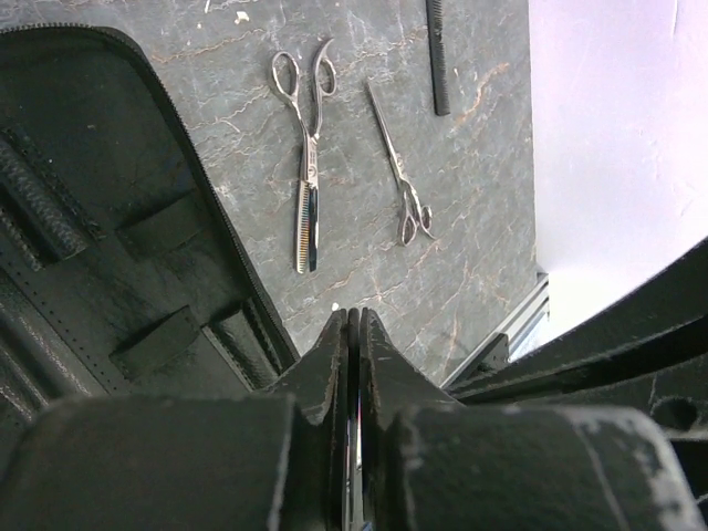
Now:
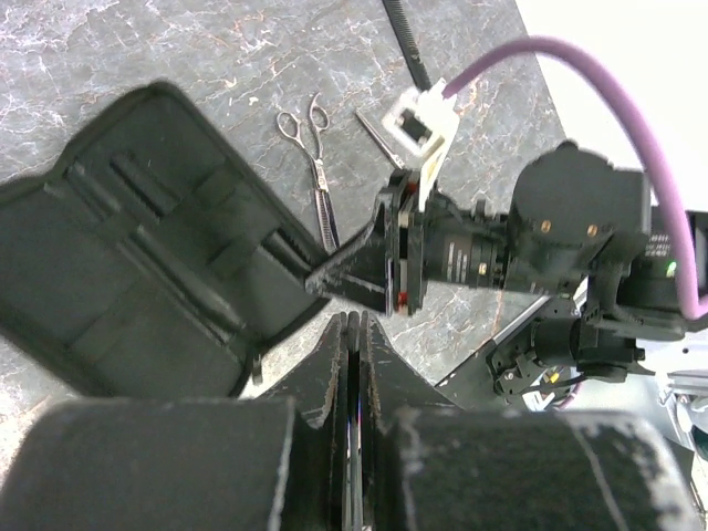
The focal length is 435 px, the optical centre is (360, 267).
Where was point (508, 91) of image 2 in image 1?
[504, 106]
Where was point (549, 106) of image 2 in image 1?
[528, 134]
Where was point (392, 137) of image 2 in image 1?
[396, 129]
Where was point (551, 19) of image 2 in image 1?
[555, 40]
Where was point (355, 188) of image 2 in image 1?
[346, 188]
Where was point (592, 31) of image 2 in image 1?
[591, 70]
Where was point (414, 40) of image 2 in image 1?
[441, 10]
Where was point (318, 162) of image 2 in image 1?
[312, 140]
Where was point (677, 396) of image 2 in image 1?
hidden
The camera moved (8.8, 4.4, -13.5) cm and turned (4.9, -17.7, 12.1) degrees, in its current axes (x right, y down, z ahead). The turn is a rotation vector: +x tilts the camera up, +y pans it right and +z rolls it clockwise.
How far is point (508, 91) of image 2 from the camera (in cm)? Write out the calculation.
Same point in image 1: (504, 106)
Lens distortion: small
Without the rotation = (504, 106) rotated by (-4.9, 17.7, -12.1) degrees = (626, 81)
Parallax in x = 626 - 508 = 118 px
Pixels from centre = 626 - 360 = 266 px
Depth = (focal length · move right - pixels from centre · move ahead) / parallax = (435 · 8.8 - 266 · (-13.5)) / 118 = (3828 - (-3591)) / 118 = 7419 / 118 = 62.9 cm
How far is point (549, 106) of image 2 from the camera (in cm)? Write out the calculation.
Same point in image 1: (528, 134)
Lens distortion: small
Without the rotation = (528, 134) rotated by (-4.9, 17.7, -12.1) degrees = (665, 102)
Parallax in x = 665 - 549 = 116 px
Pixels from centre = 665 - 360 = 305 px
Depth = (focal length · move right - pixels from centre · move ahead) / parallax = (435 · 8.8 - 305 · (-13.5)) / 116 = (3828 - (-4117.5)) / 116 = 7945.5 / 116 = 68.5 cm
